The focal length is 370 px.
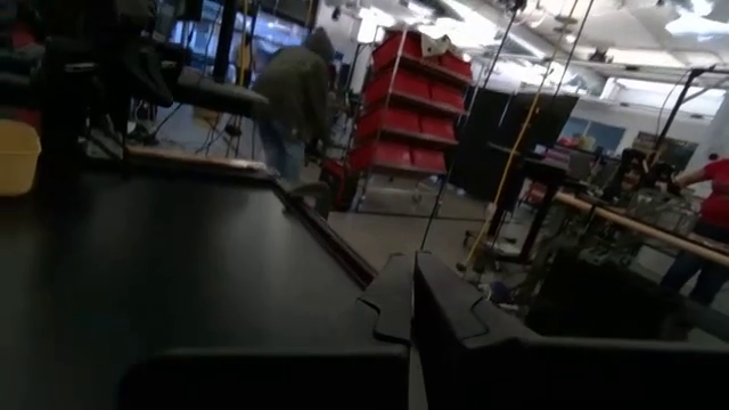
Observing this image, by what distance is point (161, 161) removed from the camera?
0.704m

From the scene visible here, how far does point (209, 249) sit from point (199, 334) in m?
0.164

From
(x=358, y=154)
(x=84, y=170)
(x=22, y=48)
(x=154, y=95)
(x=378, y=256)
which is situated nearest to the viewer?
(x=154, y=95)

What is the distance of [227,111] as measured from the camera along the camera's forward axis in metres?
1.060

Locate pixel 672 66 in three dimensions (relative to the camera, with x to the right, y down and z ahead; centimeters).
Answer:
(387.2, -178.5, 465.0)

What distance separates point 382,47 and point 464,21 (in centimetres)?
176.7

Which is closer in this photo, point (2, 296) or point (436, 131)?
point (2, 296)

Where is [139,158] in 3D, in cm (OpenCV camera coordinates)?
(-42.2, -8.9, 67.8)

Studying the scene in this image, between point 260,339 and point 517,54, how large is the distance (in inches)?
211.68

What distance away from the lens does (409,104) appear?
379.2cm

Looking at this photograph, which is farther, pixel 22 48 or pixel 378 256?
pixel 378 256

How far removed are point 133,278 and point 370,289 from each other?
0.383m

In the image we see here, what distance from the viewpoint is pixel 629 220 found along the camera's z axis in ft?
7.012

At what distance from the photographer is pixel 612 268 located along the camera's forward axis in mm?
2238

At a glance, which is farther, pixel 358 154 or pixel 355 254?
pixel 358 154

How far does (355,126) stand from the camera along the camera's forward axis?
399.3 cm

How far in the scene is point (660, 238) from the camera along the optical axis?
191.9 centimetres

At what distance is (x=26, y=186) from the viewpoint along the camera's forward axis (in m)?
0.469

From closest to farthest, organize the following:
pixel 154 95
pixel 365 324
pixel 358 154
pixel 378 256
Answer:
1. pixel 365 324
2. pixel 154 95
3. pixel 378 256
4. pixel 358 154

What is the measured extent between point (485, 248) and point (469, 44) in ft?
9.696

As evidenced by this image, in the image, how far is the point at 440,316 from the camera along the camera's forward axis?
0.069 metres

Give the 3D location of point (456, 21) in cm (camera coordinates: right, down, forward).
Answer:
(114.9, -241.9, 478.6)

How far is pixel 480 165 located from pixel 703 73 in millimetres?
2759
